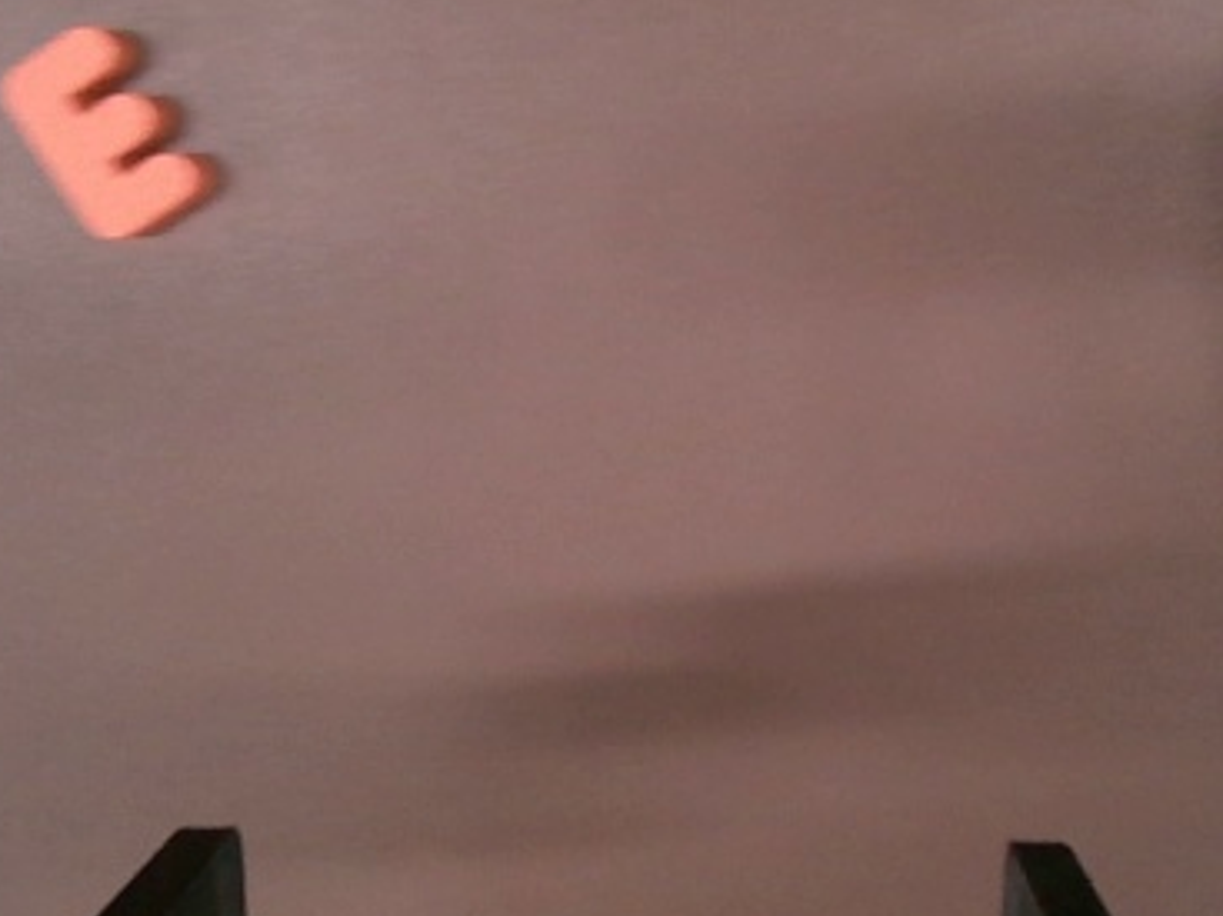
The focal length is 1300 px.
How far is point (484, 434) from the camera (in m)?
0.225
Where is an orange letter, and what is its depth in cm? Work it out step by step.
Location: (91, 141)
Edges: (47, 43), (165, 225)
Span in pixels = √((165 − 47)² + (225 − 43)²) = 217 px
Physical span ≈ 3.4 cm
Distance from the camera = focal length × physical span ÷ span in pixels = 1300 × 3.4 ÷ 217 = 20.4 cm
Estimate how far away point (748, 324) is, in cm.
21.9
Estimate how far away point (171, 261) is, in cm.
22.1
